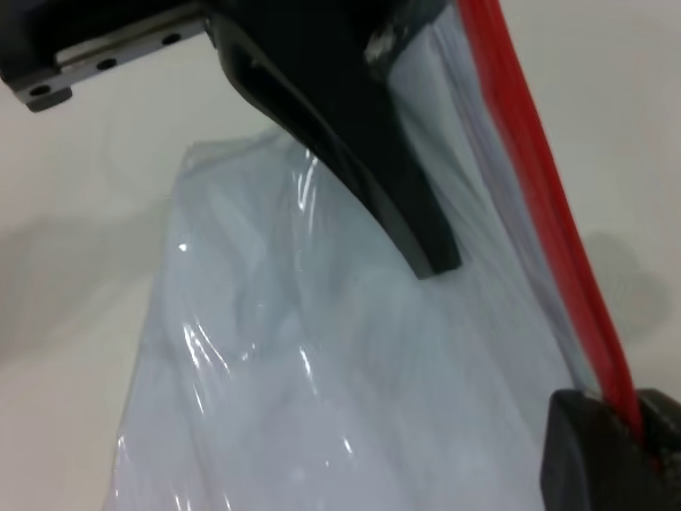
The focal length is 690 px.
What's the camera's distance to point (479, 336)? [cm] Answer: ~26.7 centimetres.
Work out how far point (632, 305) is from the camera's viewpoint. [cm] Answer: ~27.0 centimetres.
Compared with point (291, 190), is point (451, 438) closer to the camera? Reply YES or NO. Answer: YES.
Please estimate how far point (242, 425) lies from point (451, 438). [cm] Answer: ~8.7 centimetres.
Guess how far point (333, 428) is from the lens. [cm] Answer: ~27.2 centimetres.
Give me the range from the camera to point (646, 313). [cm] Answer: ~26.6 centimetres.
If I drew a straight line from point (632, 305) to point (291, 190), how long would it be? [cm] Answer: ~16.6 centimetres.
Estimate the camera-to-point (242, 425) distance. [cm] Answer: ~28.6 centimetres.
